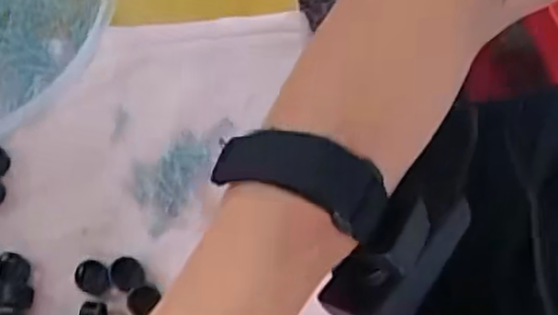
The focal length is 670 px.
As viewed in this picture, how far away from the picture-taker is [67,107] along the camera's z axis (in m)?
0.371

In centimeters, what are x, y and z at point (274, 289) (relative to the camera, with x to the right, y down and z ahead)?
(-0.2, 4.7, 23.8)

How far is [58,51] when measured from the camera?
386mm

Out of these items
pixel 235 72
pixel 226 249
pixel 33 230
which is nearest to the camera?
pixel 226 249

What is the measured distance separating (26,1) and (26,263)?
16.1 cm

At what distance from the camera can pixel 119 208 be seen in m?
0.359

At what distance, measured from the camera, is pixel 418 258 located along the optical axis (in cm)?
27.5

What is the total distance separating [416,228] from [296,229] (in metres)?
0.055

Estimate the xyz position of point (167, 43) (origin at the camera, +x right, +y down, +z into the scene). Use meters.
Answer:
(-0.067, -0.068, 0.395)

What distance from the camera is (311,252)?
0.807 ft

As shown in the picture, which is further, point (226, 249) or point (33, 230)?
point (33, 230)

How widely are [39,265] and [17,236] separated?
0.020 m

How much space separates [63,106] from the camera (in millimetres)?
371

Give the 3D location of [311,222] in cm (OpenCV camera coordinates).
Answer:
(1.2, 2.4, 24.6)

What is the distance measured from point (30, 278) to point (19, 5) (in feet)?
0.544

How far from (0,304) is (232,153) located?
15.7 centimetres

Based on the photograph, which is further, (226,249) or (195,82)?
(195,82)

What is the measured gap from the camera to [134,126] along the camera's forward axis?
1.226ft

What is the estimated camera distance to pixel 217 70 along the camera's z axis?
387 millimetres

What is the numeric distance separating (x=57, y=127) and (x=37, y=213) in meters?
0.050

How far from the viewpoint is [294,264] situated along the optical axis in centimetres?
24.2

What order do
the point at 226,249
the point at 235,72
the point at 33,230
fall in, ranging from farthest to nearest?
the point at 235,72 > the point at 33,230 > the point at 226,249
